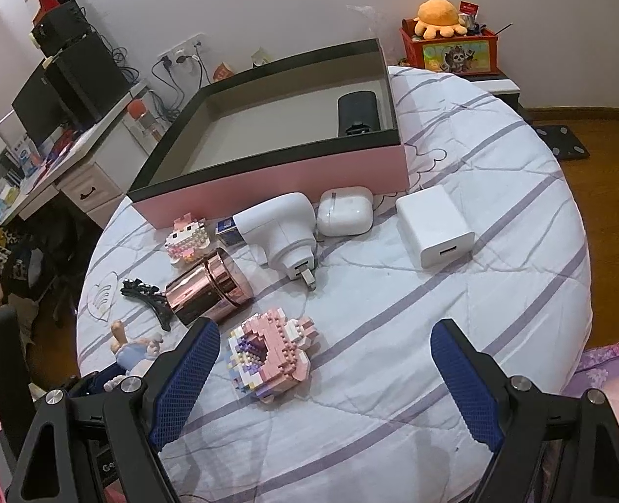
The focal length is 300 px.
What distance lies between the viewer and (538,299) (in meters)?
0.147

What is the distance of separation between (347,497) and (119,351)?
194 millimetres

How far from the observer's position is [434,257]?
184 mm

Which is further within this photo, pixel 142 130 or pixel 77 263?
pixel 77 263

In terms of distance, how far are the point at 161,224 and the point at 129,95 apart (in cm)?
114.0

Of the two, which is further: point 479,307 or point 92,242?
point 92,242

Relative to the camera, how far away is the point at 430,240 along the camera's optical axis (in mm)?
179

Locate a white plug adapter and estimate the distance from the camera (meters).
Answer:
[280, 230], 0.204 meters

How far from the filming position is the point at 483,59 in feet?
2.534

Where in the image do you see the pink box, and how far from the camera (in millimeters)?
(280, 181), 245 millimeters

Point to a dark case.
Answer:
[357,113]

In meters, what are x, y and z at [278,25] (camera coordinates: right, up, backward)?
(-0.132, 0.883, -0.940)

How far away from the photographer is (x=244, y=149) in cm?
34.6

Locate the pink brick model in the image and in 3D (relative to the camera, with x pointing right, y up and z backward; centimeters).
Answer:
(270, 358), at (-2.3, -6.2, -16.8)

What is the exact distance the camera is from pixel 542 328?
0.137 meters

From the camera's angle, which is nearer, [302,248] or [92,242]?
[302,248]

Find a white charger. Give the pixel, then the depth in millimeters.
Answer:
(435, 225), 184 millimeters

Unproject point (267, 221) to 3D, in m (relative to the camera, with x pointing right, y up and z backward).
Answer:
(-0.029, 0.020, -0.204)

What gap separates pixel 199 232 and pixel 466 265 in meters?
0.219

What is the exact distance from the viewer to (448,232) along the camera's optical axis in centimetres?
17.8

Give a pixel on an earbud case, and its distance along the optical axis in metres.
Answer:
(345, 211), 0.219 metres

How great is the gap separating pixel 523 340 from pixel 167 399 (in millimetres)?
177

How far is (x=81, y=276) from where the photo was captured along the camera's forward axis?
4.974 ft
